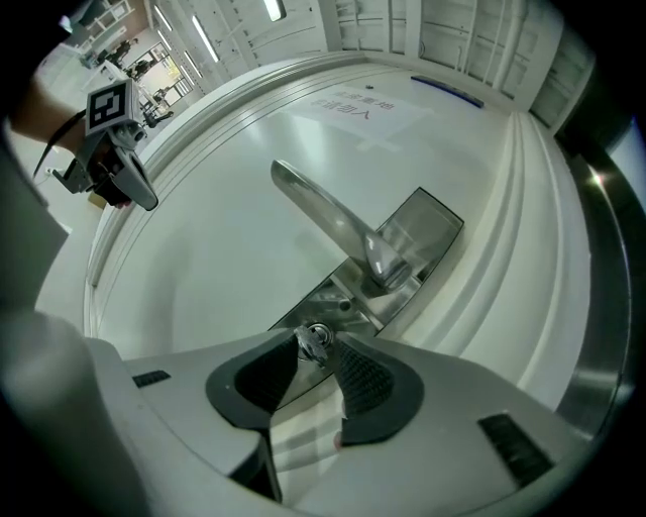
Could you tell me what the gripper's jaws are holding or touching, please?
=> A small silver key at the lock
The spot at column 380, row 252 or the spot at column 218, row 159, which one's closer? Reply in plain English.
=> From the camera's viewpoint, the closer of the spot at column 218, row 159 and the spot at column 380, row 252 is the spot at column 380, row 252.
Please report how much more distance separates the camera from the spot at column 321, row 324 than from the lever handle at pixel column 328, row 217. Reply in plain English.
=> The spot at column 321, row 324 is more remote from the camera than the lever handle at pixel column 328, row 217 by 3.5 cm.
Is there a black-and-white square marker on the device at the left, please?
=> Yes, there is.
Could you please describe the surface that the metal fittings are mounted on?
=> They are mounted on a white door with raised trim along its edges.
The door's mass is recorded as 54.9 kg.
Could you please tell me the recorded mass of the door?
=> 54.9 kg
